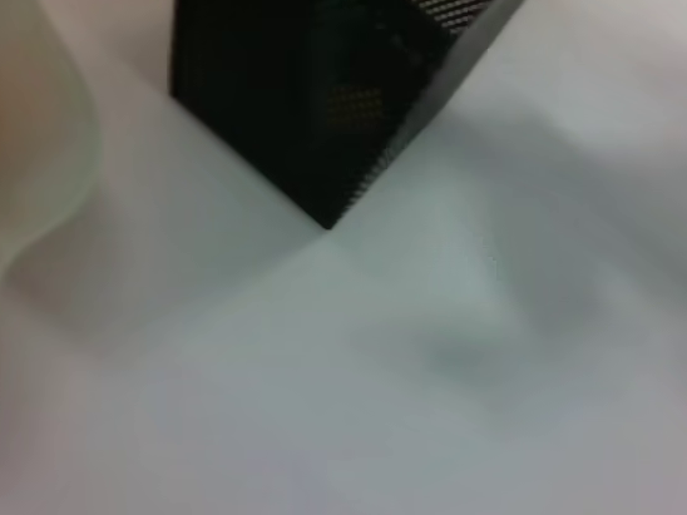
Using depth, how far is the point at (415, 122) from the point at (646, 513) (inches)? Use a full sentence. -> The Euclidean distance from the point at (415, 122) to the point at (646, 513) measures 5.8 in.
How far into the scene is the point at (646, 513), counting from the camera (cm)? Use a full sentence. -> The point at (646, 513) is at a depth of 25.0 cm.
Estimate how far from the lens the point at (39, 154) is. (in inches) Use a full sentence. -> The point at (39, 154) lies at roughly 7.8 in from the camera.
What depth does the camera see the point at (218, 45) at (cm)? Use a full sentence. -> In camera coordinates, the point at (218, 45) has a depth of 21.4 cm.
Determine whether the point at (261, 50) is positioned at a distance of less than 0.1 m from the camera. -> no
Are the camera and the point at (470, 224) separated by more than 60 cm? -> no
